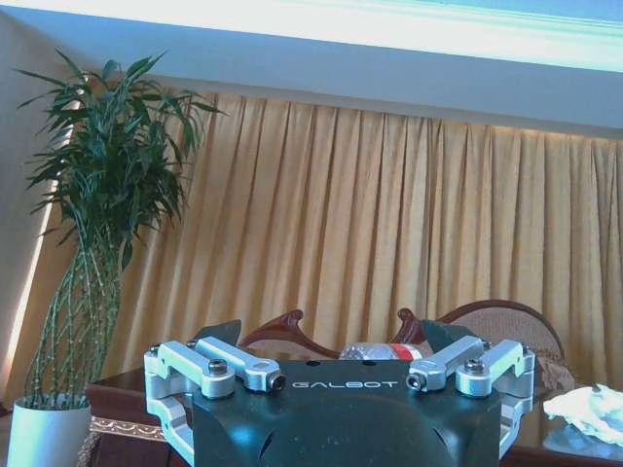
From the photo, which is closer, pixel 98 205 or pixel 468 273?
pixel 98 205

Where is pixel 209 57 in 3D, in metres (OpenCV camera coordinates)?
(-0.602, -1.049, 2.216)

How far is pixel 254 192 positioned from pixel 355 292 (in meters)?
0.956

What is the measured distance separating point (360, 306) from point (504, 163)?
1433 mm

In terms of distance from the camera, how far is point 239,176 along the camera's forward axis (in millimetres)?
2632

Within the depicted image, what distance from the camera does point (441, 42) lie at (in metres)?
1.913

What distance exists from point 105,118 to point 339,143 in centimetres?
145.3

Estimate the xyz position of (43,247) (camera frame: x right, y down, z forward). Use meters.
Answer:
(-1.777, 0.063, 2.499)

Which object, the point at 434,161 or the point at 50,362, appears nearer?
the point at 50,362

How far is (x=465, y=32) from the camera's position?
6.299 ft

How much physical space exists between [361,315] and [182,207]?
138.2cm

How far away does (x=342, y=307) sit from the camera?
247.5 cm

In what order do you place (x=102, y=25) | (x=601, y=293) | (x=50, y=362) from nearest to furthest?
(x=50, y=362), (x=102, y=25), (x=601, y=293)

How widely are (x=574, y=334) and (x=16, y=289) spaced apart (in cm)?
355.2

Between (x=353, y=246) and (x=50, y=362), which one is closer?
(x=50, y=362)

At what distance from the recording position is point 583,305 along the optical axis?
248.0 centimetres

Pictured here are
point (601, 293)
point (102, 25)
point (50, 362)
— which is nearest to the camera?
point (50, 362)

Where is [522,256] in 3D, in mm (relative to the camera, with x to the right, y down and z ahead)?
(1398, 123, 2549)

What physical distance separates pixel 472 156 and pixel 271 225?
1.492 meters

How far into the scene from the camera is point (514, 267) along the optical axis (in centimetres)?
255.6

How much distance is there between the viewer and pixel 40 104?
7.686 ft

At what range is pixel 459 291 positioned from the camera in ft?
8.300

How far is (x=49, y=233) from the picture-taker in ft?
8.189
